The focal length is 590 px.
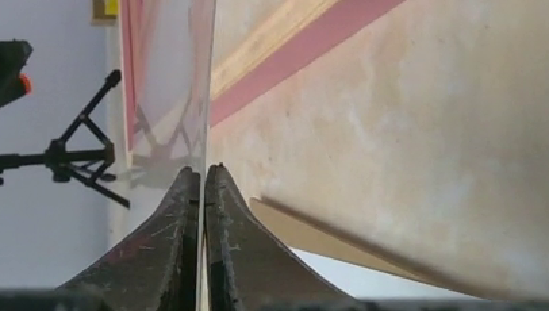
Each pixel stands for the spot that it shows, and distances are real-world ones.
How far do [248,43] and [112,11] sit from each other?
509 millimetres

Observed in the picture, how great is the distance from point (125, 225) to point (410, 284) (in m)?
0.603

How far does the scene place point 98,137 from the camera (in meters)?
0.684

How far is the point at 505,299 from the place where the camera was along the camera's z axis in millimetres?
139

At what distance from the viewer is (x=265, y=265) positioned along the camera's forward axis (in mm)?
88

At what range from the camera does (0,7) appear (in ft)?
2.688

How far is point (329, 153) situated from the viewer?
0.213m

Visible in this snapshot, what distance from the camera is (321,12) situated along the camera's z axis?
17.0 centimetres

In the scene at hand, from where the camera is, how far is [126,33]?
1.806 feet

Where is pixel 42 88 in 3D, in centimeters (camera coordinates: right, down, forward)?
(-35.8, -10.2, 86.7)

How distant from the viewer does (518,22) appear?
0.423 feet

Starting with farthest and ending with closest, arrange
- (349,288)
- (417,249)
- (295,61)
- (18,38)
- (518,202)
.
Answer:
(18,38)
(295,61)
(349,288)
(417,249)
(518,202)

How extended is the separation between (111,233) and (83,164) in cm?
18.4

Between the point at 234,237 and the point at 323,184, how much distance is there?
0.402ft

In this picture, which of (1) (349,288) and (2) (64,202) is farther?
(2) (64,202)

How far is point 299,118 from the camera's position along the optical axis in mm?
236

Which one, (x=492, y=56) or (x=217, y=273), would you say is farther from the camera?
(x=492, y=56)

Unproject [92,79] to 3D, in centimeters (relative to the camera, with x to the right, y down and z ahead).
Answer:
(-28.7, -12.0, 89.3)

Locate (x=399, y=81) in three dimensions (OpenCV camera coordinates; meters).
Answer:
(0.035, -0.021, 0.171)

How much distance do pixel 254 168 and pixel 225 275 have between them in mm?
202

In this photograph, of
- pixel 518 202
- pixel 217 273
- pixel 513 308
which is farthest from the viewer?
pixel 518 202

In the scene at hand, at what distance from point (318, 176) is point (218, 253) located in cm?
13.2

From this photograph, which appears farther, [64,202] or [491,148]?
[64,202]
